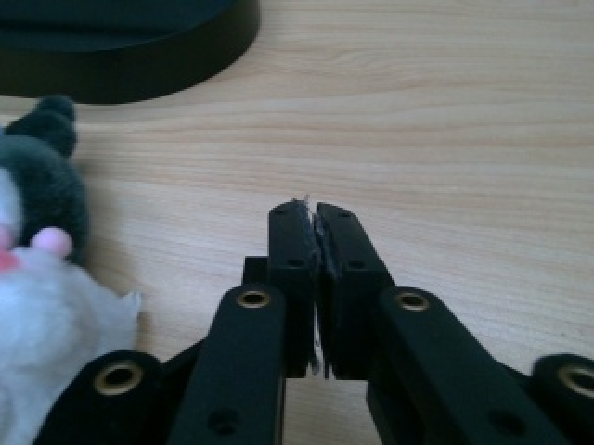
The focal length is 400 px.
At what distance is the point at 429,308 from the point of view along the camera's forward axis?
0.07m

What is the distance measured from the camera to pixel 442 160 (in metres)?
0.18

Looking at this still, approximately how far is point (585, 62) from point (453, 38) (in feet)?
0.22

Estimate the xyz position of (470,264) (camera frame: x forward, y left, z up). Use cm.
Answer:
(14.7, -6.2, -1.5)

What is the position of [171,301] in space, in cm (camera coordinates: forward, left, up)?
(13.9, 4.4, -2.7)

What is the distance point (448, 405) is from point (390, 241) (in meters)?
0.10

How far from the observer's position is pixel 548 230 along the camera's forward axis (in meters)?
0.15

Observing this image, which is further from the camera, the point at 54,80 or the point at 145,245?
the point at 54,80

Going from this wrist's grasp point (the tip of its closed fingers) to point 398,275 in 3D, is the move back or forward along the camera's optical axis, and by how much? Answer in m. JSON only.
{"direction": "forward", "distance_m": 0.032}

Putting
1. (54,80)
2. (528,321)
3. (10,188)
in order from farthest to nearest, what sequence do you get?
(54,80) → (528,321) → (10,188)

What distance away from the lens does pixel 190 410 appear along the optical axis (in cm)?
4.8

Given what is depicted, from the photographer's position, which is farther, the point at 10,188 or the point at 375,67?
the point at 375,67

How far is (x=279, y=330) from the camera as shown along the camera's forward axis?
6.4 centimetres

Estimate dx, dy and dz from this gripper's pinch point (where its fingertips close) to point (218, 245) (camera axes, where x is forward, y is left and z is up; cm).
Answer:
(3.9, 3.3, -0.2)

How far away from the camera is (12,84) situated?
200 mm

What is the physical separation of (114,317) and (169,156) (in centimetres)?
9.9

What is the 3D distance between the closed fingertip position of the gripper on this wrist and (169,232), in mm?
68

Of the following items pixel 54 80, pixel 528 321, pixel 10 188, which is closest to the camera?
pixel 10 188

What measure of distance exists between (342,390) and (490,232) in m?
0.08

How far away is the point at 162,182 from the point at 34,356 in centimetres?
9.6

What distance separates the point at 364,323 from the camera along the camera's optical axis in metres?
0.08

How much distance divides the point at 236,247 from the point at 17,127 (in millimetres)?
87

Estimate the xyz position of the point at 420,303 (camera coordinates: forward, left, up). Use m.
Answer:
(0.073, -0.022, -0.014)

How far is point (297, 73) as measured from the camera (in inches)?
8.43

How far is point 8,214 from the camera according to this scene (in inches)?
4.13

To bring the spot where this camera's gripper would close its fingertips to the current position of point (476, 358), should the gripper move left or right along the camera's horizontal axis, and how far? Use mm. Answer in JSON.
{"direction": "right", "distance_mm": 23}
